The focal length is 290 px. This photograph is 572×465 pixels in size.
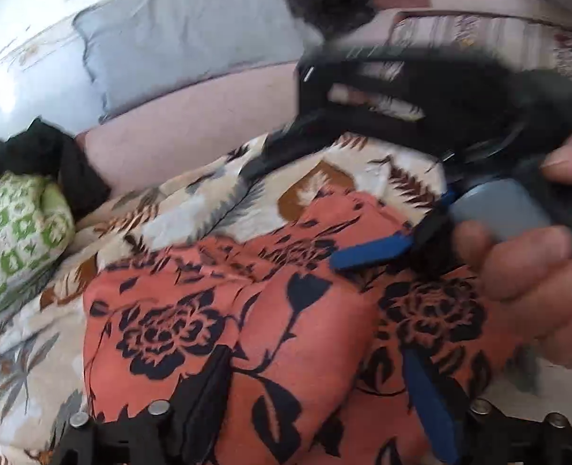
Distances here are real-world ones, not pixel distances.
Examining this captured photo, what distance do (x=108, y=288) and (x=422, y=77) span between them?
0.255 meters

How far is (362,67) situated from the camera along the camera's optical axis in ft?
0.316

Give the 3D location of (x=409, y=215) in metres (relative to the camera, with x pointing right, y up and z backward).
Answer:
(0.143, 0.022, -0.319)

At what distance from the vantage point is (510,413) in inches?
4.28

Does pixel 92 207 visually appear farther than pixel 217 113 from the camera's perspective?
No

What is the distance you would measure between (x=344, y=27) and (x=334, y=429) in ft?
3.320

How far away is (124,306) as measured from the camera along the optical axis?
0.638 ft

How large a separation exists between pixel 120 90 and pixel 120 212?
1.052 ft

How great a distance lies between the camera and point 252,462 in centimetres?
7.1

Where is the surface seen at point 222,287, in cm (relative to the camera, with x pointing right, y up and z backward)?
(-4.1, -3.5, -18.3)

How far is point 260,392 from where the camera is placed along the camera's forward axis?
8.6cm

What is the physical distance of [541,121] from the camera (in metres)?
0.069

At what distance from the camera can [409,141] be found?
0.373 ft

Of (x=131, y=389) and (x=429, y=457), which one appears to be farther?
(x=131, y=389)

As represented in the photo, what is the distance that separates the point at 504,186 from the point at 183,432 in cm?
13.3

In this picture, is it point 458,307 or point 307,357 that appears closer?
point 307,357

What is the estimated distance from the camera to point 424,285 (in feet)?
0.563
